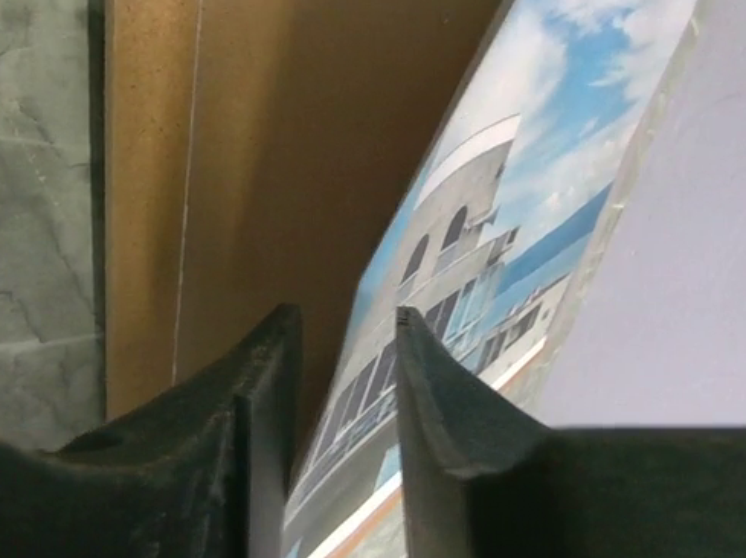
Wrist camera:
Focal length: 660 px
The left/right gap between the gripper fingers and the brown backing board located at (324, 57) measures 0.5 cm to the left.
Projected onto the approach axis, the distance from the fingertips to the brown backing board comes to 4.9 cm.
